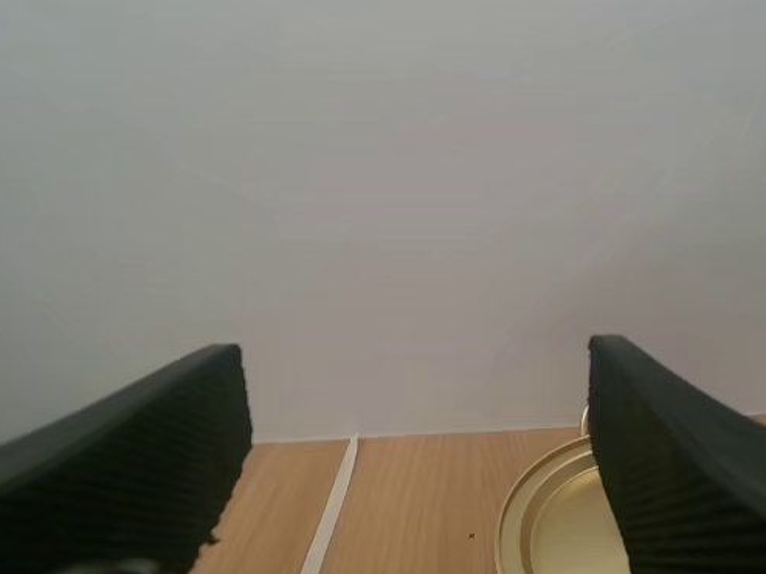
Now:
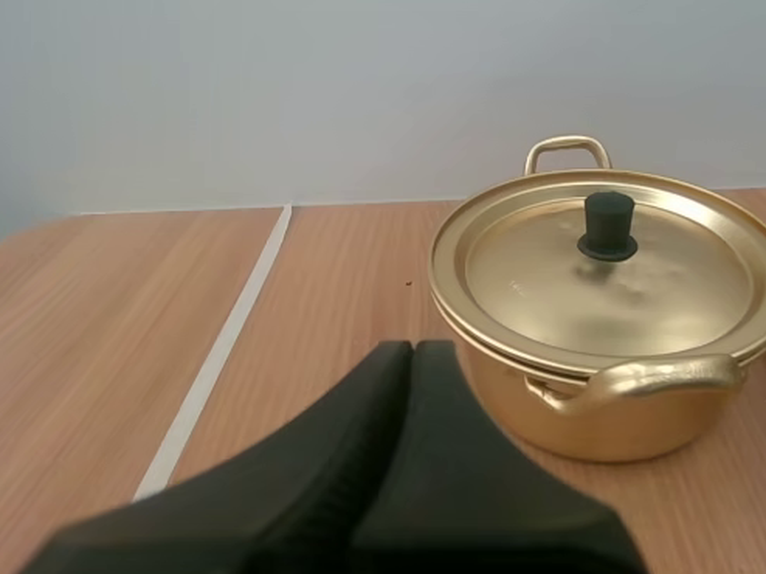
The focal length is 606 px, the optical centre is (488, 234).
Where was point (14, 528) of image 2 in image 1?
out of view
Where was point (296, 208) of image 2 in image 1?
[362, 441]
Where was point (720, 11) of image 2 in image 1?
[753, 256]
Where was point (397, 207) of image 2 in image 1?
[458, 439]
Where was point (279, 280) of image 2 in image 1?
[347, 529]
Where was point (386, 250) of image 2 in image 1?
[449, 492]
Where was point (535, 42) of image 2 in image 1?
[584, 289]
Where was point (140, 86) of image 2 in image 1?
[229, 335]
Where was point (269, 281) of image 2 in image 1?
[337, 530]
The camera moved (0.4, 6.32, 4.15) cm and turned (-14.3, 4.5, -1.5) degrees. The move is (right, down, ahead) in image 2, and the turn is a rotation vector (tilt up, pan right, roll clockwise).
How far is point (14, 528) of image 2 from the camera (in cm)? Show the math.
In image 1: out of view, so can't triangulate
Depth by eye ~ 25.0 cm
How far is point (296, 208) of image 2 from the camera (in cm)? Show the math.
In image 1: (362, 441)
Lens distortion: small
Without the rotation = (362, 441) rotated by (14.3, -4.5, 1.5) degrees = (316, 281)
Parallax in y = 281 - 208 = 73 px
Pixels from centre = 281 - 234 = 47 px
Depth = (focal length * move down - pixels from centre * move ahead) / parallax = (606 * 6.32 - 47 * 4.15) / 73 = (3829.92 - 195.05) / 73 = 3634.87 / 73 = 49.8 cm
